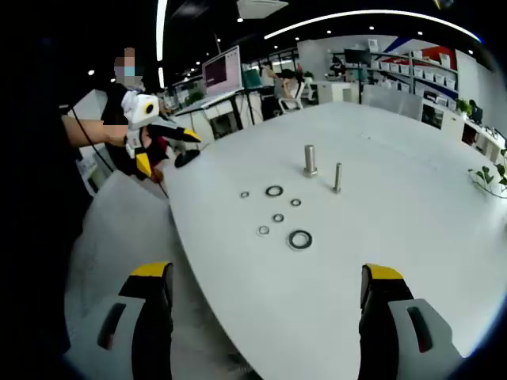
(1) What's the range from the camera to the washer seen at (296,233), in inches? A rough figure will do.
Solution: ~10 inches
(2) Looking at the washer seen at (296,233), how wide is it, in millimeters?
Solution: ~35 millimeters
